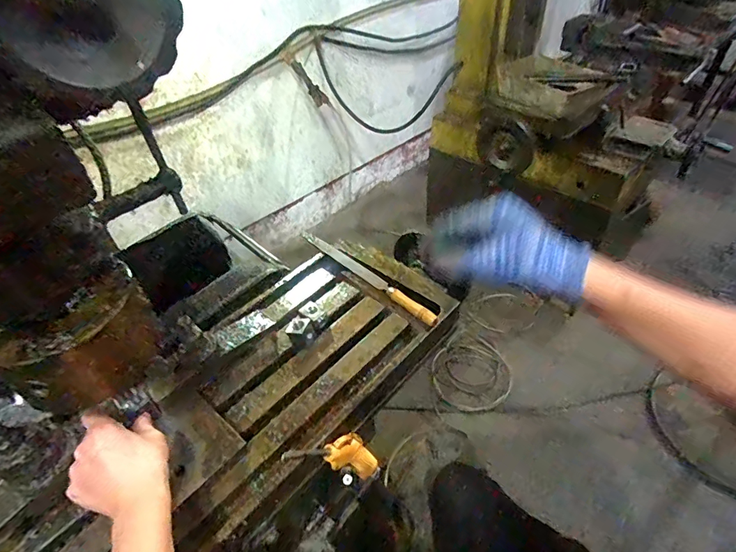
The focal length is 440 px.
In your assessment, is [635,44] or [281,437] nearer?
[281,437]

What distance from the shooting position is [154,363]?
49.6 cm

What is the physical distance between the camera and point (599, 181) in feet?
4.569

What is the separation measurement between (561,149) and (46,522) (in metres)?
1.390

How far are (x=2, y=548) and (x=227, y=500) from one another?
8.37 inches

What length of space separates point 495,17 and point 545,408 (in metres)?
1.282

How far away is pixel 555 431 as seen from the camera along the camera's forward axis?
140.2cm

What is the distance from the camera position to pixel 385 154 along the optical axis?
237.1 cm

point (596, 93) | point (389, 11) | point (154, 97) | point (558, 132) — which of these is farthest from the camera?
point (389, 11)

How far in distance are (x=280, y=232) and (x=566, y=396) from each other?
139.7 centimetres

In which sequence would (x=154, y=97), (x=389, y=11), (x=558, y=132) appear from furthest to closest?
(x=389, y=11) → (x=154, y=97) → (x=558, y=132)

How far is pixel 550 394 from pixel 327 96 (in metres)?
1.413

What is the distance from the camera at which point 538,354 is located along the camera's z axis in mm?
1499

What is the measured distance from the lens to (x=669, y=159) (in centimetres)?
137.0

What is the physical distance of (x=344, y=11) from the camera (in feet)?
6.005

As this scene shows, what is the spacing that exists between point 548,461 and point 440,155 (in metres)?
1.213

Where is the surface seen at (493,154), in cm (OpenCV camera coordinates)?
(35.0, -33.8, 121.0)

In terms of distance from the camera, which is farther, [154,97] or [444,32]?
[444,32]

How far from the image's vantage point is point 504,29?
4.600 feet

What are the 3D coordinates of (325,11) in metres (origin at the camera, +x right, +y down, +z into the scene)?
(-0.175, -1.083, 1.783)

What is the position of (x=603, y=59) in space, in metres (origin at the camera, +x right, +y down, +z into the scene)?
(0.695, -0.639, 1.286)

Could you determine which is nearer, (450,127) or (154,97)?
(154,97)

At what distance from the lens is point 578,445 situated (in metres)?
1.368
